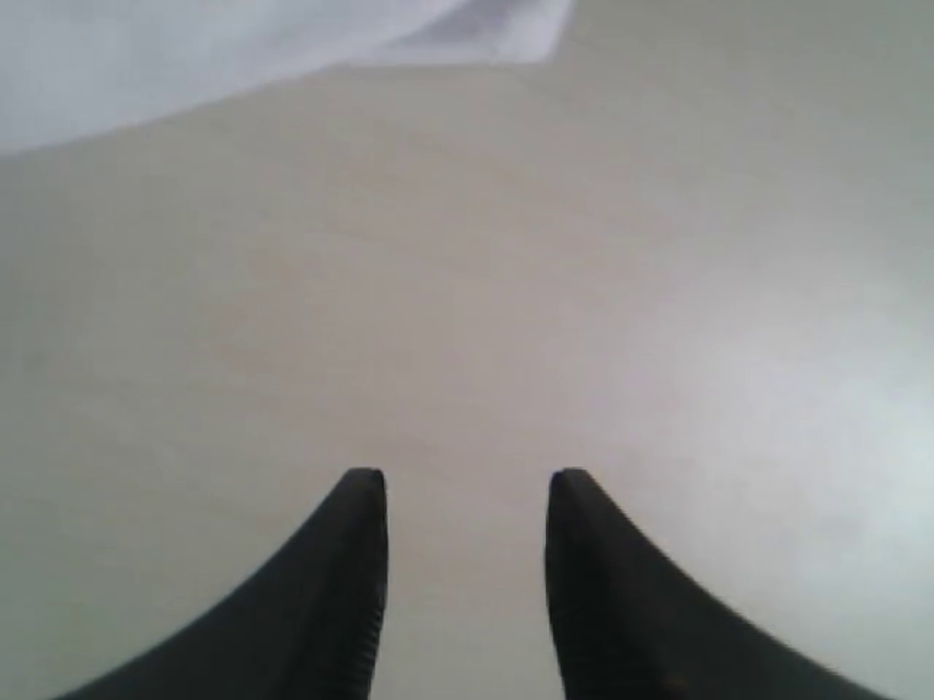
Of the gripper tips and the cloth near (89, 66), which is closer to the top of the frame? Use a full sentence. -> The cloth near (89, 66) is nearer the top of the frame than the gripper tips.
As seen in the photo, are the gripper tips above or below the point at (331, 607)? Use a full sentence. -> The gripper tips appear above the point at (331, 607) in the photo.
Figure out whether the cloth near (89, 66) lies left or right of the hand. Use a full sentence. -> To bring the tool in line with the cloth near (89, 66), nudge it left.
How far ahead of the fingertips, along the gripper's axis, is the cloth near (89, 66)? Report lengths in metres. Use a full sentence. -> The approach-axis offset between the TCP and the cloth near (89, 66) is 0.085 m.
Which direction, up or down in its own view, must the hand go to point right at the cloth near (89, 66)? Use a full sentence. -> In image space, the end effector points at the cloth near (89, 66) after moving up.
